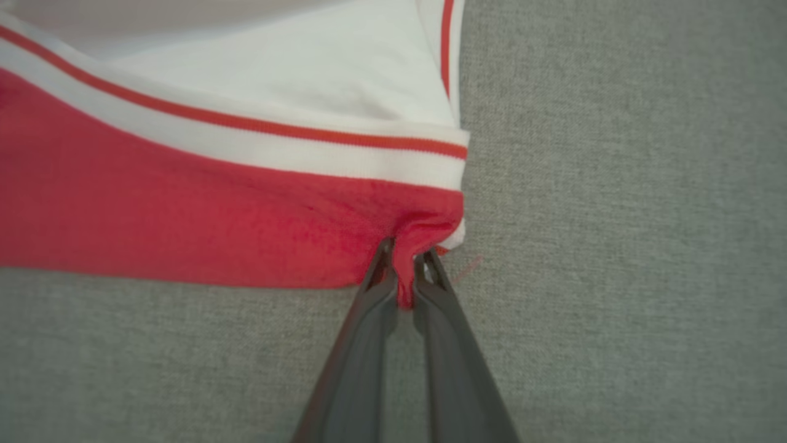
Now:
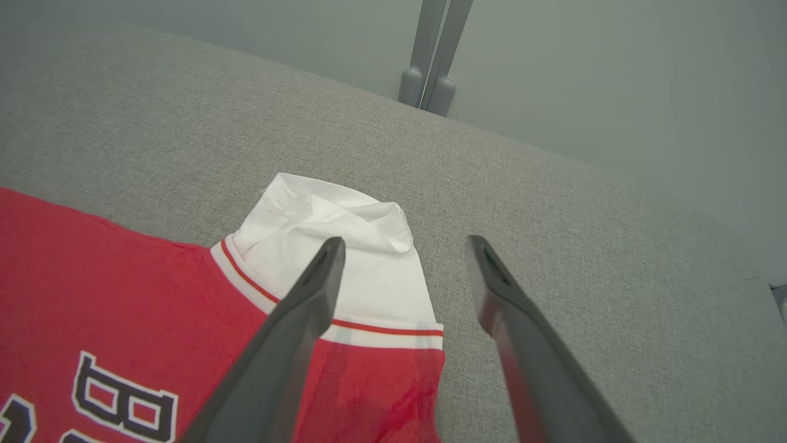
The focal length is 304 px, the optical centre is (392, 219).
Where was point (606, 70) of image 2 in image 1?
out of view
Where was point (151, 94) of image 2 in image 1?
out of view
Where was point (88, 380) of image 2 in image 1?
out of view
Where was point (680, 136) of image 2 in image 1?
out of view
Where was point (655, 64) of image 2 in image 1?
out of view
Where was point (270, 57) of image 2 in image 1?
out of view
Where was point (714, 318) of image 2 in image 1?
out of view
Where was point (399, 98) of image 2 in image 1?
out of view
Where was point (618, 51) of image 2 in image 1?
out of view
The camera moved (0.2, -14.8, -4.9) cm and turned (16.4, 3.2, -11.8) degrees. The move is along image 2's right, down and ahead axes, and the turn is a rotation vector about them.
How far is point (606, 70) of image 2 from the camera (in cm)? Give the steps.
Same point in image 1: out of view, so can't triangulate
Depth by eye: about 47.8 cm
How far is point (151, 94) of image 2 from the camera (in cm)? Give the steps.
Same point in image 1: out of view, so can't triangulate
Depth by eye: about 27.2 cm
